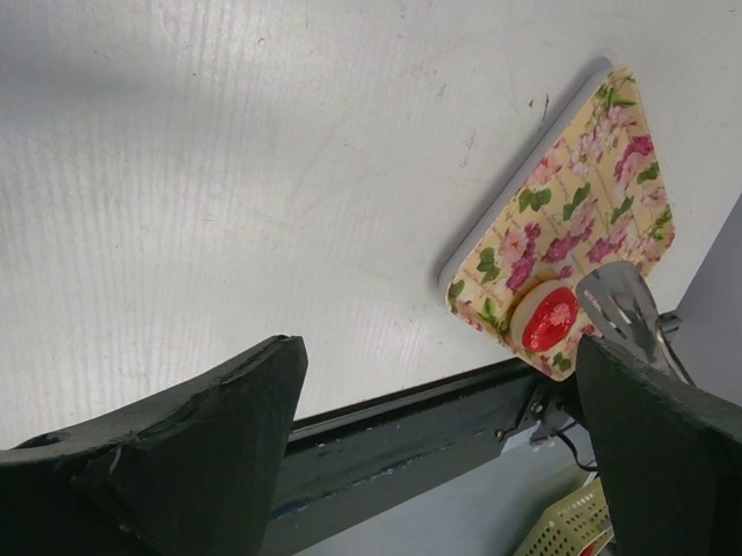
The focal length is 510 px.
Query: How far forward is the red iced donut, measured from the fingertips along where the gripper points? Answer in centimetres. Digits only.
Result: 17.7
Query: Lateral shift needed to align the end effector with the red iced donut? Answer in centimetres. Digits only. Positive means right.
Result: 9.0
